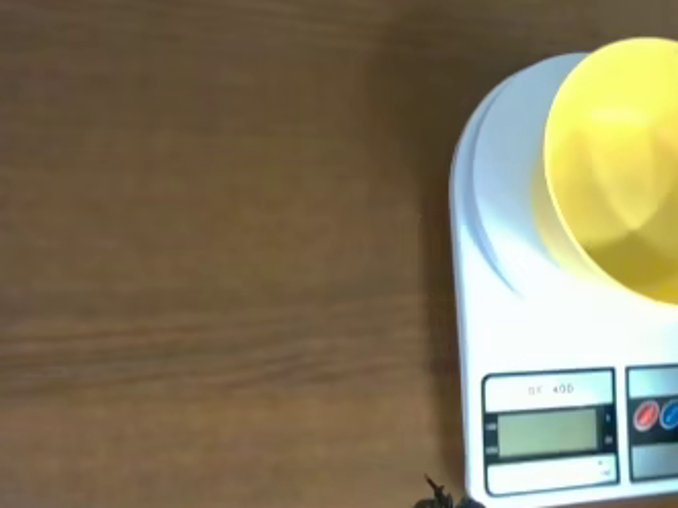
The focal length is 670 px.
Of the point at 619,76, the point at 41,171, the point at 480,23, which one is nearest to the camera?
the point at 619,76

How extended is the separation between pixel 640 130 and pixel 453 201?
9.8 cm

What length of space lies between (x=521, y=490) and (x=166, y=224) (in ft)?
0.656

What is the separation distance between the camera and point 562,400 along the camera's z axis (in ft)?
0.964

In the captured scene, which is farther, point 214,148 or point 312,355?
point 214,148

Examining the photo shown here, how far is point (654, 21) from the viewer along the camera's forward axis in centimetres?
38.0

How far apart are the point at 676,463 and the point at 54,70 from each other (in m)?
0.344

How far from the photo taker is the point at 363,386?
0.308 meters

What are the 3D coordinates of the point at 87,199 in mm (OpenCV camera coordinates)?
(-108, -23, 318)

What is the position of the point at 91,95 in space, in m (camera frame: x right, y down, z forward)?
(-0.110, -0.071, 0.331)

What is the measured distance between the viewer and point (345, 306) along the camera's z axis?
316mm

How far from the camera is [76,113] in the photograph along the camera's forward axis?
12.92 inches

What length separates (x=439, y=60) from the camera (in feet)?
1.168

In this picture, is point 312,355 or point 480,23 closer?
point 312,355

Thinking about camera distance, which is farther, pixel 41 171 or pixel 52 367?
pixel 41 171

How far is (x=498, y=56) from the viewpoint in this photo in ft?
1.184

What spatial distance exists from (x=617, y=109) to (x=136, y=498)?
274 millimetres

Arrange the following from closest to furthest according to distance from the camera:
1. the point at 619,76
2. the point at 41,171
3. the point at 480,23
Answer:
the point at 619,76 → the point at 41,171 → the point at 480,23

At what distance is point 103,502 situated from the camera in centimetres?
28.6

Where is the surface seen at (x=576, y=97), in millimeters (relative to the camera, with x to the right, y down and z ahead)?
(105, -70, 287)

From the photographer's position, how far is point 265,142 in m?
0.334

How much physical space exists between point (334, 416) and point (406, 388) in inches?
1.40

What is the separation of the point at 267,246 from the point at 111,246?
66mm
